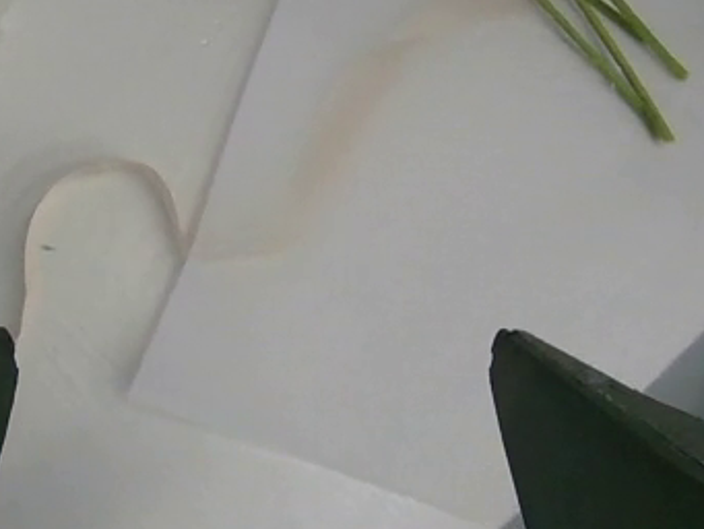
Checking: how far is the point at 521,73 from my camera right now? No need to be exact. 0.47 meters.
How far is the point at 292,178 from the point at 589,317? No need to be exact. 0.19 meters.
Give me the range from the camera to the point at 589,317. No need to be exact. 0.48 meters.
Where along the depth axis is the point at 273,232, counting from the camera? No need to be exact. 0.42 meters.
If I'm looking through this camera, how far away is the point at 688,457? No need to be exact. 0.09 meters.
What distance separates the point at 416,449 from the camera? No need to be exact. 0.45 meters.
